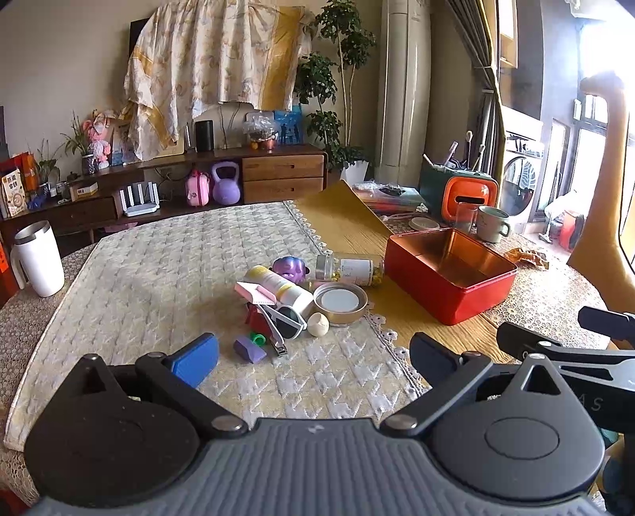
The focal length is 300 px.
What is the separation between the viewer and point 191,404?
0.212ft

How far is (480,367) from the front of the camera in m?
0.079

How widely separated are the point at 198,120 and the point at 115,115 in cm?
59.9

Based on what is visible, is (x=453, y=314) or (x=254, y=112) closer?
(x=453, y=314)

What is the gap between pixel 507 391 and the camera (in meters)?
0.063

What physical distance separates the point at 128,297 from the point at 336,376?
0.361 meters

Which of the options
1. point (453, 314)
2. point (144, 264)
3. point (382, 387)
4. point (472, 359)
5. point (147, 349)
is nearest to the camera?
point (472, 359)

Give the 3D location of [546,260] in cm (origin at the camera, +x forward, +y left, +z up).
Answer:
(57.0, -57.2, 0.8)

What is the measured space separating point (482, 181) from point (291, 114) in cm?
154.5

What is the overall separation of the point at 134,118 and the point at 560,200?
3540mm

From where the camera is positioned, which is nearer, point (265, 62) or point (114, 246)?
point (114, 246)

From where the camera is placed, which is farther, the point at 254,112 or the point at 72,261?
the point at 254,112

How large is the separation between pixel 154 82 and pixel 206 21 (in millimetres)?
520

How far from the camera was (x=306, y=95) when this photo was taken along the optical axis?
5.494 feet

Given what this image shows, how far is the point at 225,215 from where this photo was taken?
2.399 ft

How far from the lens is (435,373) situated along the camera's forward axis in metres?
0.104

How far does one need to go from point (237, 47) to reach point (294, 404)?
1.960m

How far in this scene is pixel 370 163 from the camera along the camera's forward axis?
1.968 meters

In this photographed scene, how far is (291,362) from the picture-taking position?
0.338 m

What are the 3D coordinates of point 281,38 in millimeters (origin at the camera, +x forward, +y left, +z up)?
(1521, 219, 1468)

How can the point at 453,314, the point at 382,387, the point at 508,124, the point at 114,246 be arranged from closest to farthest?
the point at 382,387
the point at 453,314
the point at 114,246
the point at 508,124

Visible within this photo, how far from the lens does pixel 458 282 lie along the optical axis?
496 mm

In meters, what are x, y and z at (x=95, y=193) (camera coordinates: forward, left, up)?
(1.495, 1.415, 0.457)
